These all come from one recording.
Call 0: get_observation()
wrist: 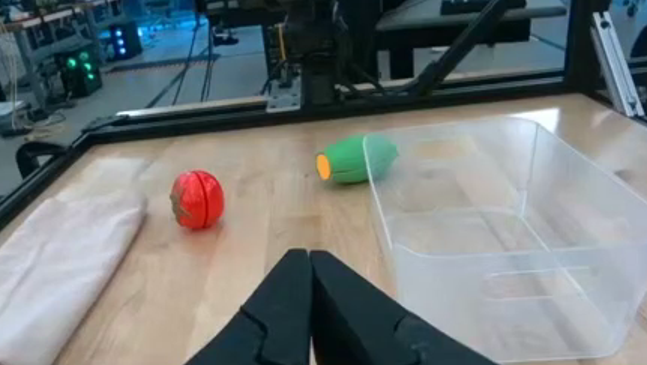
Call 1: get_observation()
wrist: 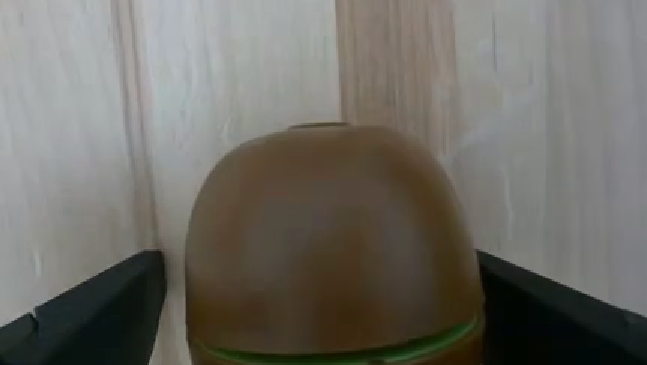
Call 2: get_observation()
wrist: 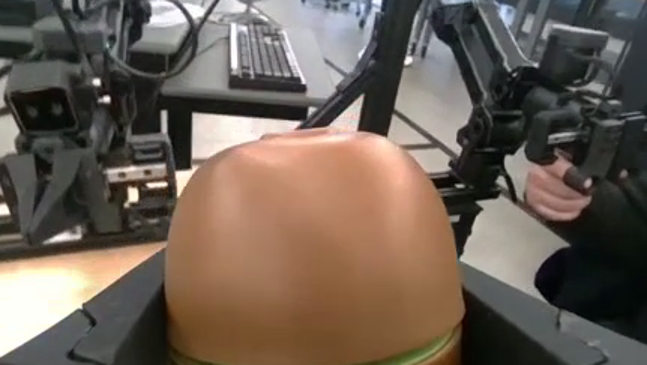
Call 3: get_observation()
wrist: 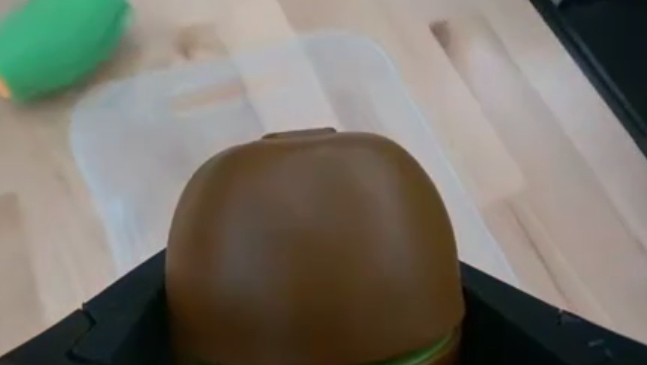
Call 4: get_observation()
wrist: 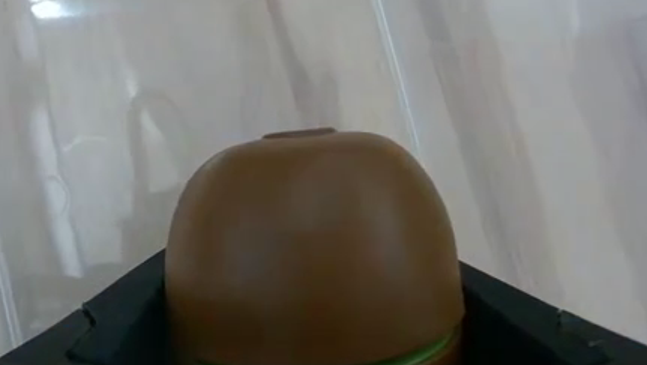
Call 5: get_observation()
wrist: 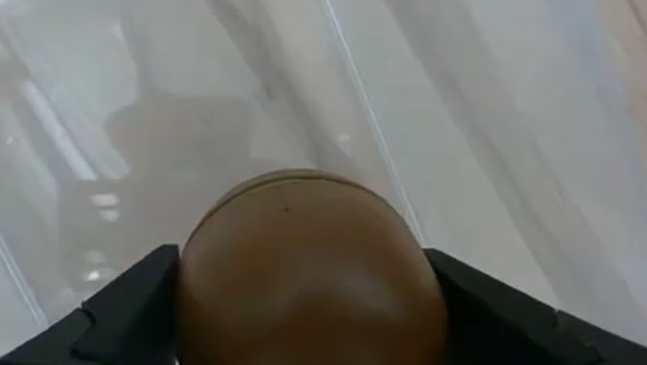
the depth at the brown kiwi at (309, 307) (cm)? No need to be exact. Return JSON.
{"estimate_cm": 8}
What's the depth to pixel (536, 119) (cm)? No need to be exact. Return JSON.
{"estimate_cm": 17}
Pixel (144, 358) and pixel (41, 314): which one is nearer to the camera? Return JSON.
{"estimate": "pixel (144, 358)"}
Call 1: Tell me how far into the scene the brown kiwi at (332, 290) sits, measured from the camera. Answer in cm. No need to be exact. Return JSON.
{"estimate_cm": 7}
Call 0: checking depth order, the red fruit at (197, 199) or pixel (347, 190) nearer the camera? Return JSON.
{"estimate": "red fruit at (197, 199)"}
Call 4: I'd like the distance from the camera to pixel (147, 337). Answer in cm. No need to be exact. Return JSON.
{"estimate_cm": 7}
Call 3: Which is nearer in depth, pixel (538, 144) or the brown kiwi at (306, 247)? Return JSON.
{"estimate": "brown kiwi at (306, 247)"}
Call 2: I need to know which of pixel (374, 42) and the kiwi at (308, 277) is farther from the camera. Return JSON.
{"estimate": "pixel (374, 42)"}
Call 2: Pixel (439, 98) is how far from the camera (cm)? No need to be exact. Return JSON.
{"estimate_cm": 401}
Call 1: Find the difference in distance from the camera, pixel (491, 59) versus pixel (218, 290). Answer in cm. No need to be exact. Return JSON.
{"estimate_cm": 4}
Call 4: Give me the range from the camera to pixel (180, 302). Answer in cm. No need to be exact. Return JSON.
{"estimate_cm": 7}
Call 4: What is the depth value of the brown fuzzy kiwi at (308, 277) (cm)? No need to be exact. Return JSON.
{"estimate_cm": 7}
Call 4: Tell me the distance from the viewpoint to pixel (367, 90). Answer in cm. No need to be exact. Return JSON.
{"estimate_cm": 14}
